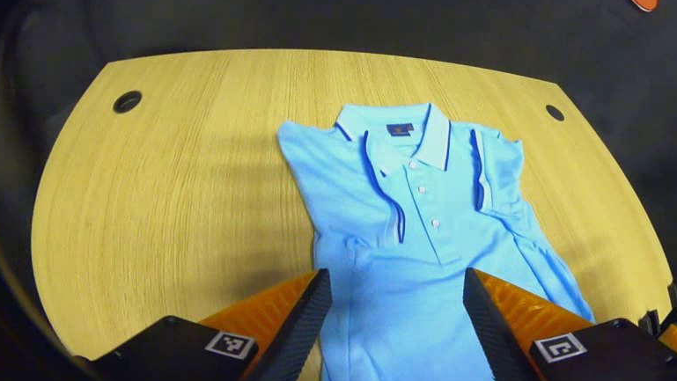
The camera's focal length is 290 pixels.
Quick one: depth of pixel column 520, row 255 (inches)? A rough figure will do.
around 11 in
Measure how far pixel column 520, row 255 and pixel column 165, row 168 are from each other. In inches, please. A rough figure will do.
around 18 in
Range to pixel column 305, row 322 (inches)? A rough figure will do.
around 5 in
